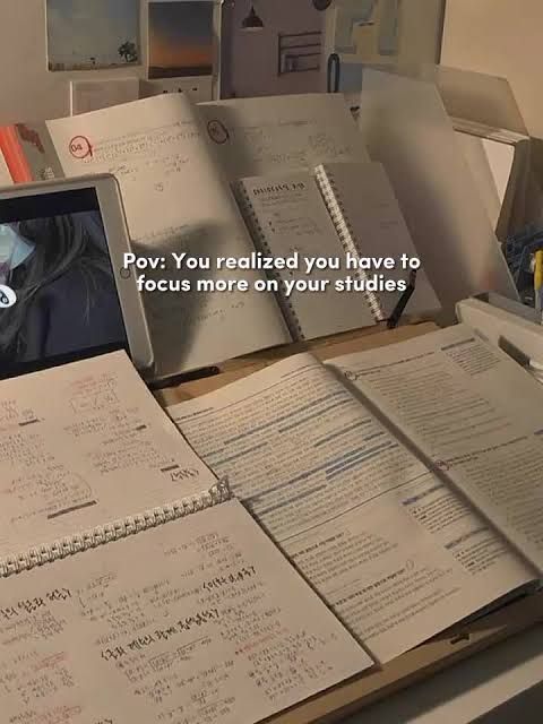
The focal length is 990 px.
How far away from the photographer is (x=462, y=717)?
27.8 inches

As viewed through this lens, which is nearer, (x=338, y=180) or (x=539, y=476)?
(x=539, y=476)

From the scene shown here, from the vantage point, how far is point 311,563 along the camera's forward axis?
0.79 metres

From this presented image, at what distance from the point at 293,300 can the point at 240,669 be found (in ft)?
1.80

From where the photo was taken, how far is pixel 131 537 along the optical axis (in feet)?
2.54

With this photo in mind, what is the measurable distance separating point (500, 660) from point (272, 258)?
55 centimetres

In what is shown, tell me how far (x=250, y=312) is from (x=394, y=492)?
0.33m

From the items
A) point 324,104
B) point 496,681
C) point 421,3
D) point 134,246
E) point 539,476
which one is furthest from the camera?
point 421,3

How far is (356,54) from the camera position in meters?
1.51

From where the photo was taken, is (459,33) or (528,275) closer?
(528,275)

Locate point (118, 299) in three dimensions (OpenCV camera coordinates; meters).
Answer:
(-0.16, -0.06, 1.00)

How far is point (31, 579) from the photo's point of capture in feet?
2.37

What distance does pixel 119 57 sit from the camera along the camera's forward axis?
1.26 m

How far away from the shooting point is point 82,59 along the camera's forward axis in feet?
4.03

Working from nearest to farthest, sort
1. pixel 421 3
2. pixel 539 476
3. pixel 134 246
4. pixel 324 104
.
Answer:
pixel 539 476
pixel 134 246
pixel 324 104
pixel 421 3

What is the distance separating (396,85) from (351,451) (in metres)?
0.66

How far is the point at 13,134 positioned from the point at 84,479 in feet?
1.52

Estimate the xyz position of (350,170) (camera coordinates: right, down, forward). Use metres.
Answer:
(0.10, -0.24, 1.25)

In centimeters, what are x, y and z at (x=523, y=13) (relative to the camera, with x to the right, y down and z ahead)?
(37, -51, 146)

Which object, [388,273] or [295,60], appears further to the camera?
[295,60]

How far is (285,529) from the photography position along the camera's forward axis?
81 cm

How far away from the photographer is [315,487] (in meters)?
0.86

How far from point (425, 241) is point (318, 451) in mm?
531
